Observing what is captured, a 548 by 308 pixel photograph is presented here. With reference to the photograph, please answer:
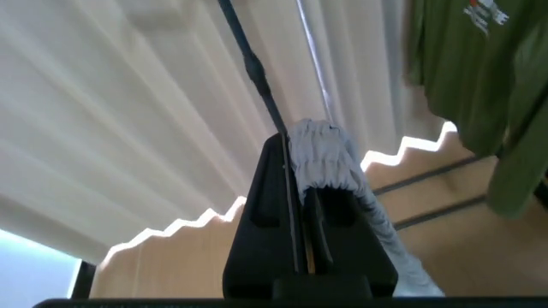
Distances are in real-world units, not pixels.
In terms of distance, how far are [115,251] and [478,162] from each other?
180.2 centimetres

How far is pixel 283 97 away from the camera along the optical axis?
0.971 metres

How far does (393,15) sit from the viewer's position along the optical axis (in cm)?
78.9

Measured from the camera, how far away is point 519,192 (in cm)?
61.6

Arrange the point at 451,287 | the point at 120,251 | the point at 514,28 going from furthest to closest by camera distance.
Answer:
the point at 120,251 → the point at 451,287 → the point at 514,28

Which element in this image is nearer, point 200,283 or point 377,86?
point 377,86

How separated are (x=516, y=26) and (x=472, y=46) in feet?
0.354

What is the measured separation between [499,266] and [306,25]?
0.977 m

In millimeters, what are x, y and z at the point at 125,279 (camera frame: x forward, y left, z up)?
(1386, 735, -628)

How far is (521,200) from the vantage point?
24.44 inches

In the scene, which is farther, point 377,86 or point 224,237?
point 224,237

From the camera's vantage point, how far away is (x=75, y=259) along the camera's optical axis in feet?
4.501

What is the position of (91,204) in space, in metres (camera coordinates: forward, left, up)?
(1.139, 0.746, -0.204)

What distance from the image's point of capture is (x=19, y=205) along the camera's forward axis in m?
1.063

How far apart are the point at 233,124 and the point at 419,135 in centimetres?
81.2

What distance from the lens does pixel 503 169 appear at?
0.628 m

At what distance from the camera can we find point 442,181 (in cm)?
112.9

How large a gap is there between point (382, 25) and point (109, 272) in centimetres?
166.3

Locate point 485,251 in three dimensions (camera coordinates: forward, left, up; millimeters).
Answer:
(937, -727, -329)

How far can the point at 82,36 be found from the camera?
672 millimetres

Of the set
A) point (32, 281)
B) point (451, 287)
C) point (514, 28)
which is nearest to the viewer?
point (514, 28)

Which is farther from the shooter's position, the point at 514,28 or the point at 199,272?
the point at 199,272

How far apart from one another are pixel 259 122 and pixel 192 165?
33.3 cm
